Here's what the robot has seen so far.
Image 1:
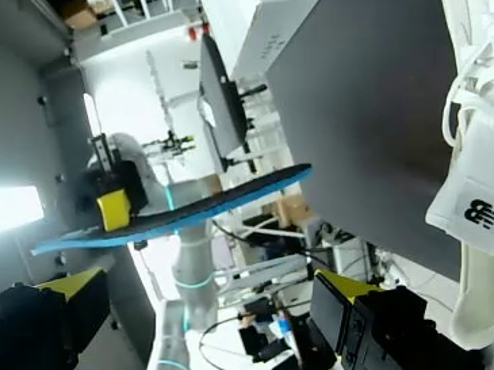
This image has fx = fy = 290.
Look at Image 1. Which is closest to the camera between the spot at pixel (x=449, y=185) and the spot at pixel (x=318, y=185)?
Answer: the spot at pixel (x=449, y=185)
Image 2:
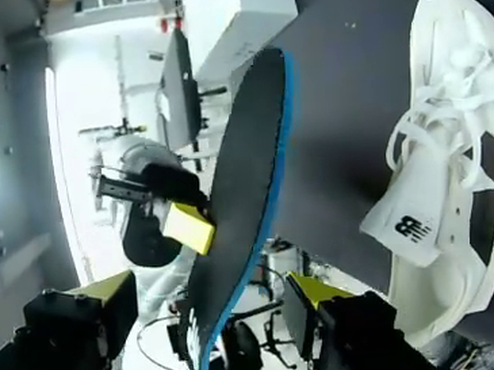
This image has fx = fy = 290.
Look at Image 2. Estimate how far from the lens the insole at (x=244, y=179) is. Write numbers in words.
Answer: fifteen centimetres
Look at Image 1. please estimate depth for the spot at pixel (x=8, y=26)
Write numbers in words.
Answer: two hundred forty-two centimetres
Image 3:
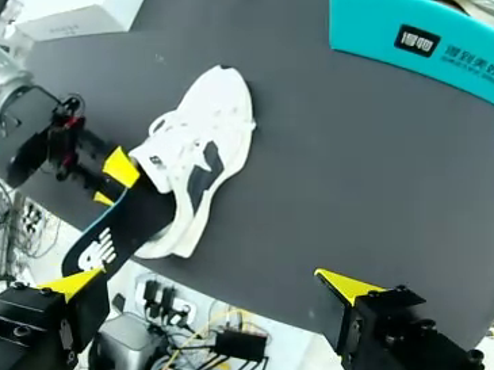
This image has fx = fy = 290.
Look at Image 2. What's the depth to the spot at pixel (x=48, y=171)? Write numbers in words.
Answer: three hundred eighty-seven centimetres
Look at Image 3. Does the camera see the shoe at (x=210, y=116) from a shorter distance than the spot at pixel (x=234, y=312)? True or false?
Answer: true
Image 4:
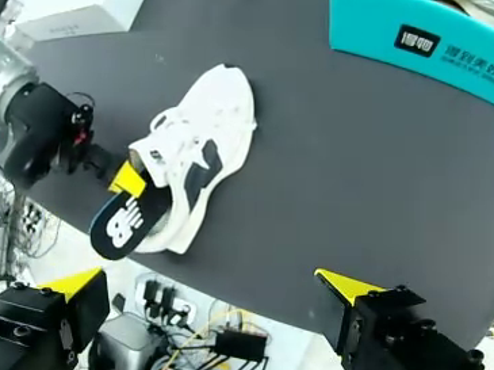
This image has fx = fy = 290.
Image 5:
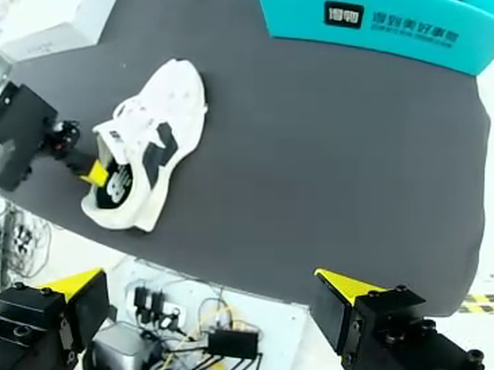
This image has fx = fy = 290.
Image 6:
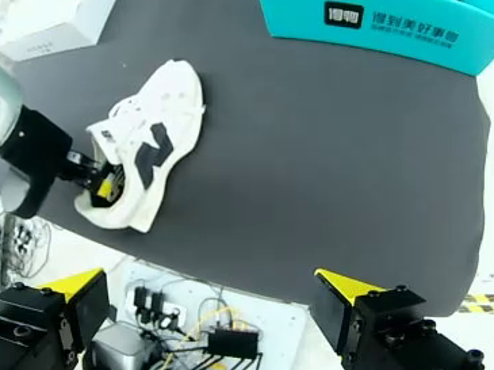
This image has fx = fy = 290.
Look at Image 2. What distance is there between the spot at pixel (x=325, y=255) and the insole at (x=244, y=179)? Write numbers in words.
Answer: thirty-seven centimetres
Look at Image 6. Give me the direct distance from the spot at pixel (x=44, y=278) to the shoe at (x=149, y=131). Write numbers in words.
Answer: one hundred sixty-two centimetres
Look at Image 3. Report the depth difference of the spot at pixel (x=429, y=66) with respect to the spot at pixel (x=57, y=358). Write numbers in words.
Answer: twenty-eight centimetres
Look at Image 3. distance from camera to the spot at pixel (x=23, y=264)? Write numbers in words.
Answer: one hundred forty-four centimetres
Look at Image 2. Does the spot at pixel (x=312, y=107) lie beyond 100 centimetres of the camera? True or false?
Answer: false
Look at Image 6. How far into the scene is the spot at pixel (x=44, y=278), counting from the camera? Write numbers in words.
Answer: one hundred thirty-seven centimetres
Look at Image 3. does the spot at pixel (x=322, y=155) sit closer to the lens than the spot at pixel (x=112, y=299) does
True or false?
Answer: true
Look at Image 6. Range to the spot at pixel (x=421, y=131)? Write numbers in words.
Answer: thirty-eight centimetres
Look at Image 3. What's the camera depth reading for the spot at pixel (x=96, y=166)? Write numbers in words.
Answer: twenty-nine centimetres
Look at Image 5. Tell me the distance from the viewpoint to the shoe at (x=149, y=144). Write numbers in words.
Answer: thirty-seven centimetres
